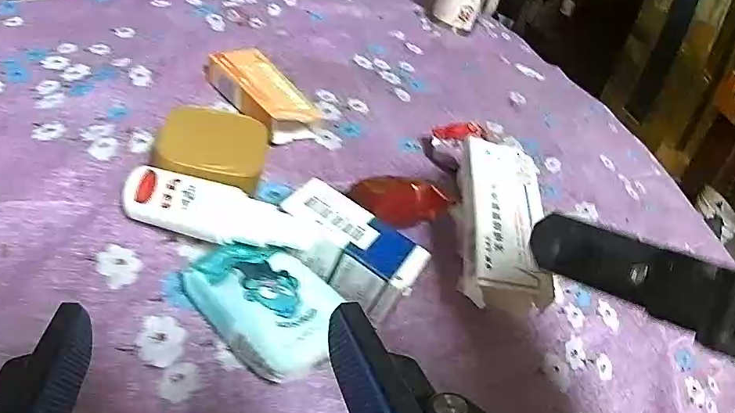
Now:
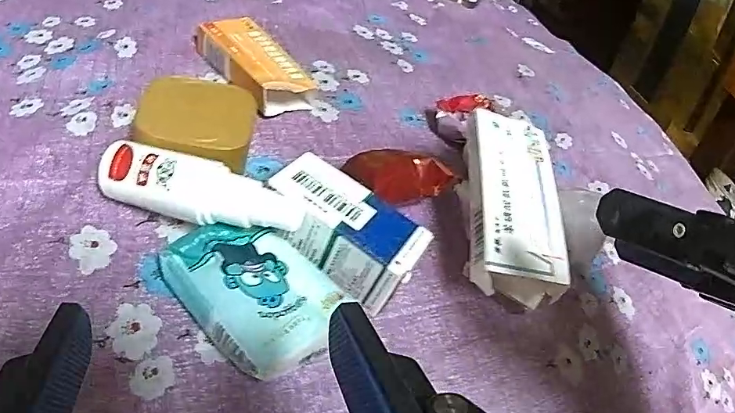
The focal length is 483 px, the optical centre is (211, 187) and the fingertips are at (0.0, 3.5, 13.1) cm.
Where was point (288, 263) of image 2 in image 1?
[300, 279]
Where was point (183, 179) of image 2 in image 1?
[203, 202]
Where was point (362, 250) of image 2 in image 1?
[366, 267]
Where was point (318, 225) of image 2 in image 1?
[327, 245]
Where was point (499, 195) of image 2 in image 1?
[489, 216]
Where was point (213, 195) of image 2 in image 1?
[231, 217]
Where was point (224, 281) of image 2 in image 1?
[243, 295]
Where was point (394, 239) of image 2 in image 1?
[395, 257]
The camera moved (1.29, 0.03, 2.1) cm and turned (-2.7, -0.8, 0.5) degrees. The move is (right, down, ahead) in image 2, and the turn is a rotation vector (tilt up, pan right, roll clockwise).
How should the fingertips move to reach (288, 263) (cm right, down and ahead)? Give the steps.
Match in image 1: (300, 279)
Lens distortion: too large to triangulate
Estimated depth ≈ 20.3 cm
Right of the camera = (x - centre x) · depth / focal length = (288 - 211) · 20.3 / 483 = 3.2 cm
Down from the camera = (y - centre y) · depth / focal length = (263 - 187) · 20.3 / 483 = 3.2 cm
Offset = (right, down, depth) - fingertips = (3.2, 3.2, 20.3) - (0.0, 3.5, 13.1) = (3.2, -0.3, 7.2) cm
Is that point where the fingertips would close? no
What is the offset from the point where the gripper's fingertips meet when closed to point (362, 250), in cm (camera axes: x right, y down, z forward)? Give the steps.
Match in image 1: (366, 267)
Lens distortion: too large to triangulate
Estimated depth ≈ 19.8 cm
Right of the camera ≈ 6.4 cm
Down from the camera ≈ 2.7 cm
Offset = (right, down, depth) - fingertips = (6.4, 2.7, 19.8) - (0.0, 3.5, 13.1) = (6.4, -0.8, 6.7) cm
Is that point where the fingertips would close? no
